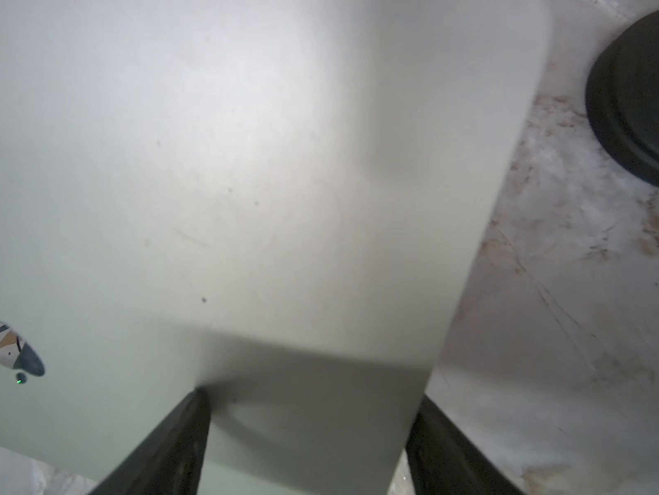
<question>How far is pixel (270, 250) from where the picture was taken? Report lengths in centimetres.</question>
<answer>6.2 centimetres</answer>
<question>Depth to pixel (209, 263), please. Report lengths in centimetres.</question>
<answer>6.6 centimetres</answer>
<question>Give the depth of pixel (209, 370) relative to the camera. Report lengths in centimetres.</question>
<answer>8.5 centimetres</answer>
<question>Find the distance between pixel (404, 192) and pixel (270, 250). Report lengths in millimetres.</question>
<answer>31 millimetres</answer>
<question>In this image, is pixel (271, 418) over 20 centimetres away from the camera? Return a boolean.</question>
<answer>false</answer>
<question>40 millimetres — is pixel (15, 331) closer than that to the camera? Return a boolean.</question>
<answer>false</answer>
